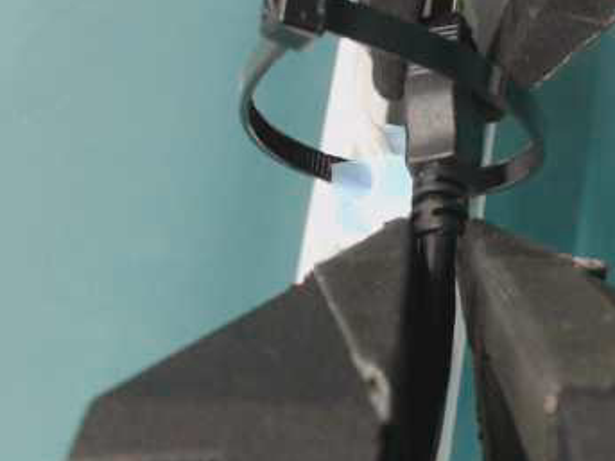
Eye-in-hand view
Q: distance camera the point at 13,74
Report lengths in inches. Round it. Write numbers in words.
A: nine inches
Q: how far is it the point at 250,155 to the point at 108,223
Report lengths in inches. Round it. Write numbers in words.
A: one inch
Q: Estimate the distance that separates the point at 612,264 and the point at 13,74. Report lengths in inches. Round it. Write numbers in words.
A: five inches
